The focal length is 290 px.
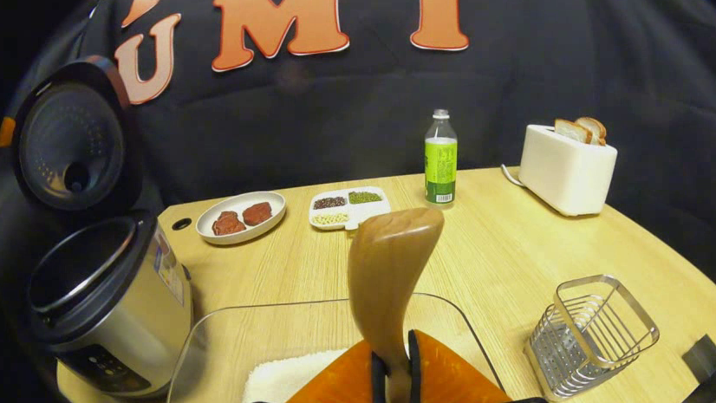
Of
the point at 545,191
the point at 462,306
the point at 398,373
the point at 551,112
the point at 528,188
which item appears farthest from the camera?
the point at 551,112

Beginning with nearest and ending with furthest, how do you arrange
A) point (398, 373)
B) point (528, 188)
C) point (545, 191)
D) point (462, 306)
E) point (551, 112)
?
point (398, 373) → point (462, 306) → point (545, 191) → point (528, 188) → point (551, 112)

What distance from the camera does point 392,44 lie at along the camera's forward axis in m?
0.592

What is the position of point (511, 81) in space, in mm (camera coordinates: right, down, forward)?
(416, -397, 624)

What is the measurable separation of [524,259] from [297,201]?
0.496 meters

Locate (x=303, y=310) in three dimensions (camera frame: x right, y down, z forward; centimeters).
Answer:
(-6.8, 14.6, 30.4)

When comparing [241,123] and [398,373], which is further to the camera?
[241,123]

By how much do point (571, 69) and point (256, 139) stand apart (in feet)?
3.208

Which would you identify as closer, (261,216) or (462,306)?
(462,306)

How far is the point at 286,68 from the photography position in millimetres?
609

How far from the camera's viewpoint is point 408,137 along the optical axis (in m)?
0.709

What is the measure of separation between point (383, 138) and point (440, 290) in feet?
1.671

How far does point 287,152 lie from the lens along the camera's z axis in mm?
719

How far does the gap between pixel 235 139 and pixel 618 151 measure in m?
1.132

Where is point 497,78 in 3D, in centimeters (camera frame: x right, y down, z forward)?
(36.7, -39.5, 62.4)

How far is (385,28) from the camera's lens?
57.0 cm

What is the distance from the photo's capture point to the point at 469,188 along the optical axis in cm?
61.0

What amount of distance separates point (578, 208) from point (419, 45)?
0.571 m

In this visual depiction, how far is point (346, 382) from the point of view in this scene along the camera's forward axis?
0.287 ft

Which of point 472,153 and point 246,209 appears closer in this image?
point 246,209

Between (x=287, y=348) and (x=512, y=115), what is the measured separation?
0.809 m

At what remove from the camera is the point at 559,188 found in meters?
0.426

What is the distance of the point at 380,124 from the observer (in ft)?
2.272
